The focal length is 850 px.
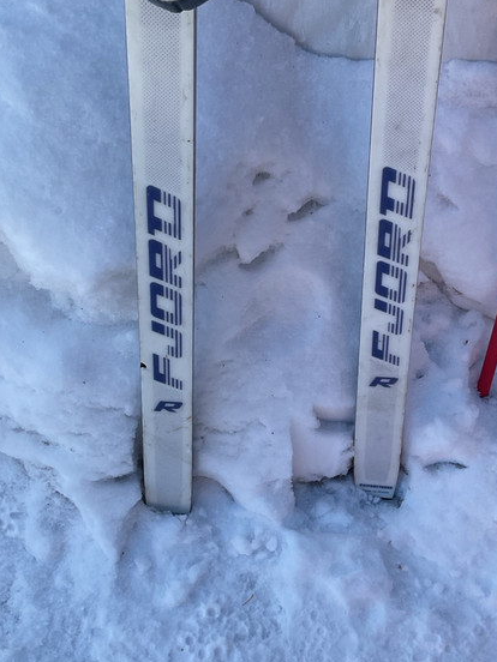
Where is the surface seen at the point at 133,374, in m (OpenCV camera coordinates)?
(-0.15, 0.06, 1.11)

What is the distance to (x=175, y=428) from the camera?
1115mm

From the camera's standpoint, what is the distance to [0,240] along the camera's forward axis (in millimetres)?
1049

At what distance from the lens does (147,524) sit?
1.18 metres

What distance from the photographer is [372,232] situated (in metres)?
1.03

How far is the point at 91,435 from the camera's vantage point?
1122 millimetres

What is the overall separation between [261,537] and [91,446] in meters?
0.26

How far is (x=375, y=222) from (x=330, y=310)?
17cm

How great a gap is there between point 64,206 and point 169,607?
527 millimetres

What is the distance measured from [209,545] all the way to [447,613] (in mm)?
322

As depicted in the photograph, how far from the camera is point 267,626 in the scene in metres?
1.11

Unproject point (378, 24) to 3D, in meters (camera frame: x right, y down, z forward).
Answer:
(0.14, -0.33, 0.89)

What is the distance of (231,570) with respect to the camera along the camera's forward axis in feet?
3.77

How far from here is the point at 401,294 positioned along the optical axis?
1068mm

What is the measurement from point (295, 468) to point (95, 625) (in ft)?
1.09

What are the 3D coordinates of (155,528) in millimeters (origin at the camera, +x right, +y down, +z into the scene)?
(-126, 267, 1175)

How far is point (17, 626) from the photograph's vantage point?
3.65 feet

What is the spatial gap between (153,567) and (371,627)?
0.29m
